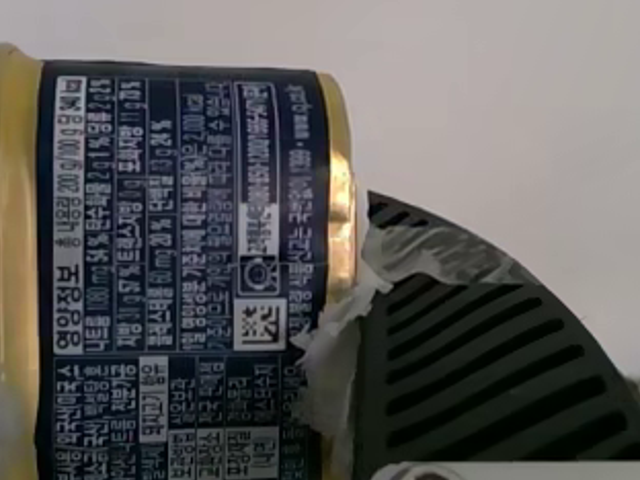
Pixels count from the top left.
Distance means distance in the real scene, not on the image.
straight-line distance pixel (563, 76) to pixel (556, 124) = 59 millimetres
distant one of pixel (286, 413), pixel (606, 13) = Pixel (606, 13)
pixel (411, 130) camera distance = 696 millimetres
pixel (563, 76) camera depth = 700 millimetres
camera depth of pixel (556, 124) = 748 millimetres
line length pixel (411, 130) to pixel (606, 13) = 181 millimetres
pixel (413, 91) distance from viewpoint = 660 millimetres
